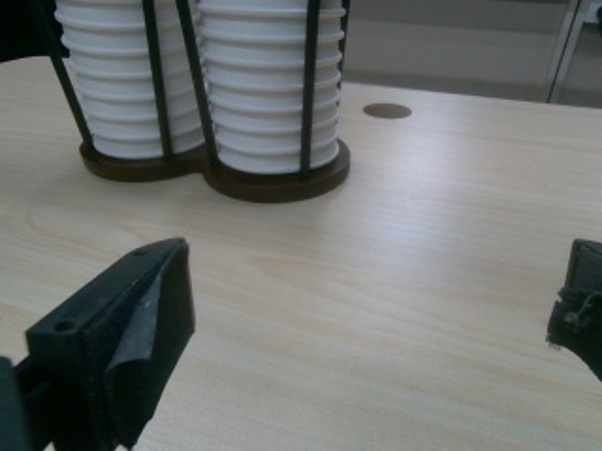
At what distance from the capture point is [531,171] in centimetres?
28.7

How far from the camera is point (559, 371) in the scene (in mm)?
151

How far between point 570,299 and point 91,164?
0.303m

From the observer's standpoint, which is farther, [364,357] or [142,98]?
[142,98]

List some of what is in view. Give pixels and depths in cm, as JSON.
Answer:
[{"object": "holder", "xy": [221, 173], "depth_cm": 27.2}]

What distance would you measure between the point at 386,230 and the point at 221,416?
0.440ft

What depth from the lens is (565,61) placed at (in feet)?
4.363

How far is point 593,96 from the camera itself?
135.9 cm

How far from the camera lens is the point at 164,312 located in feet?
0.259

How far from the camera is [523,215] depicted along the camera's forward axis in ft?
0.792

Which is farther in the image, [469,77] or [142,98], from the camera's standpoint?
[469,77]

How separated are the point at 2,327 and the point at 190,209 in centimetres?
11.0

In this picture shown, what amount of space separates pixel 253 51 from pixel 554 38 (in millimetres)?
1513

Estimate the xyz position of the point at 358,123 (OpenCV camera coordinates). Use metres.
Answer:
(0.054, -0.095, 0.378)

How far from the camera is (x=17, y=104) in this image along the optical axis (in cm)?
44.0

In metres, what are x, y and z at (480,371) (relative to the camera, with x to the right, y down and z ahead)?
(0.070, 0.057, 0.153)

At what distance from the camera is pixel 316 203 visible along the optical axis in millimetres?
260

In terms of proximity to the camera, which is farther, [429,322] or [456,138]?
[456,138]
